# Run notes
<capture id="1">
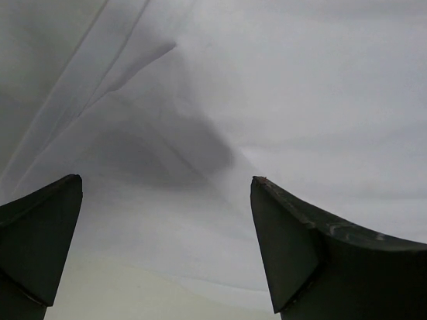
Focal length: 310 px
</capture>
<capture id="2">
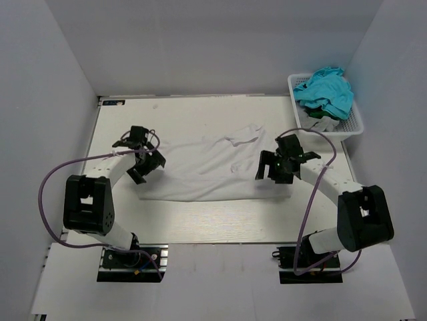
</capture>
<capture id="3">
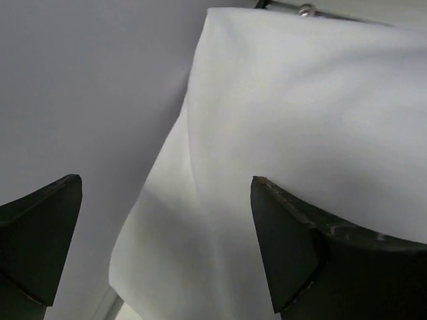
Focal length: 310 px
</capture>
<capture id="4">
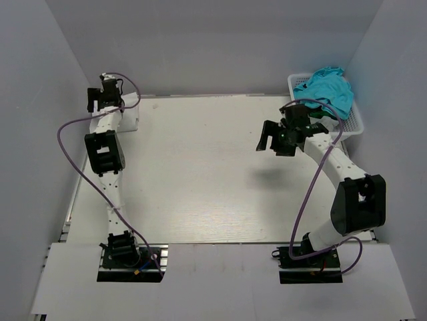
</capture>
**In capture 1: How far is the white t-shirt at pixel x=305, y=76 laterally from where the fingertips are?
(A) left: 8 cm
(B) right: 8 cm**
(B)

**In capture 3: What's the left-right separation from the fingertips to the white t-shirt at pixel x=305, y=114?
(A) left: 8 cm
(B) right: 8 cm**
(B)

